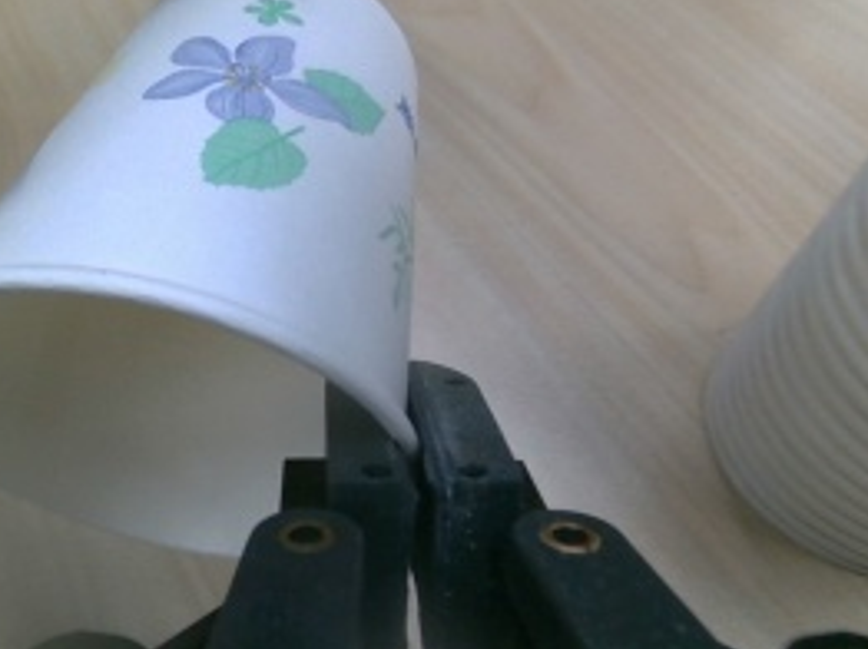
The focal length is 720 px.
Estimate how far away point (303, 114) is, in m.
0.091
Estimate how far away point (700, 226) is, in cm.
20.5
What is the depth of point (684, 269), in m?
0.199
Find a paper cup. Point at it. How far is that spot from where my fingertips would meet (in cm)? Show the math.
Where the fingertips would meet: pixel (387, 418), depth ~ 11.2 cm
Paper cup: pixel (173, 286), depth ~ 7.0 cm
Forward = object depth - fingertip depth = 7.0 - 11.2 = -4.2 cm
Right of the fingertips ~ -2.4 cm
Down from the fingertips ~ -1.5 cm
Distance = sqrt(forward**2 + right**2 + down**2) = sqrt((-4.2)**2 + (-2.4)**2 + (-1.5)**2) = 5.1 cm
